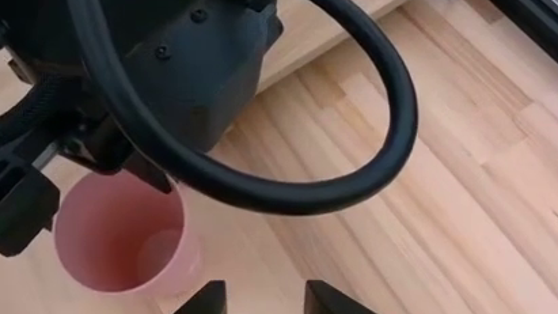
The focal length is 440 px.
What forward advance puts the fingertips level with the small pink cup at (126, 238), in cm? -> Estimated 20.7 cm.
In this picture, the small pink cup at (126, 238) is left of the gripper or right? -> Going by the photo, left.
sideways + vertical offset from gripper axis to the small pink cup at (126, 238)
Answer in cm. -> Go 8.9 cm left and 7.0 cm down.
